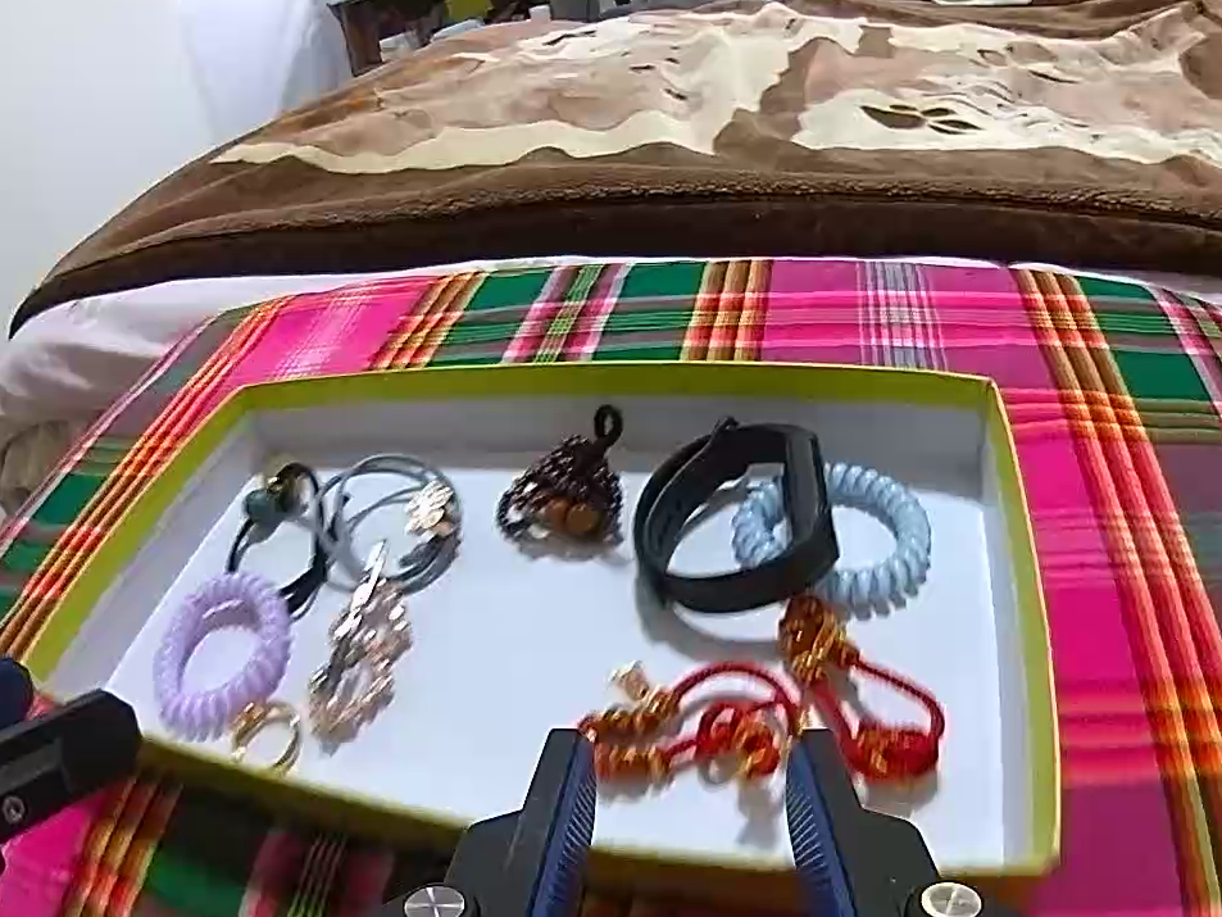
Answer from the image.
Q: Jaw opening for the black wristband located at (x=693, y=475)?
A: 0.053 meters
Q: Give the depth of the black wristband located at (x=693, y=475) relative to the camera.
A: 0.227 meters
